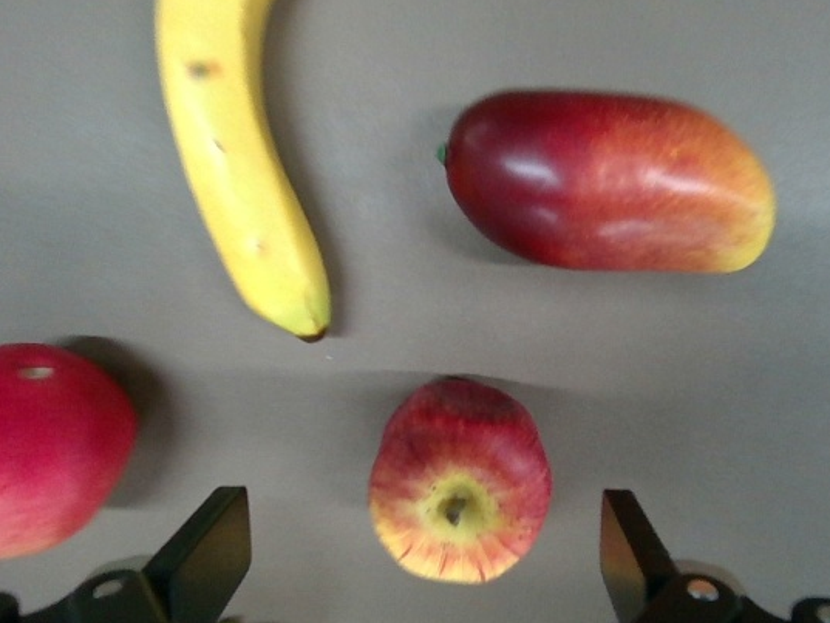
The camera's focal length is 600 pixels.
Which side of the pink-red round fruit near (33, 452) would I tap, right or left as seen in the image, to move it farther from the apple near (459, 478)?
right
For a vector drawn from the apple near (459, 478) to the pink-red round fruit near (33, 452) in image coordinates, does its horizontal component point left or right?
left
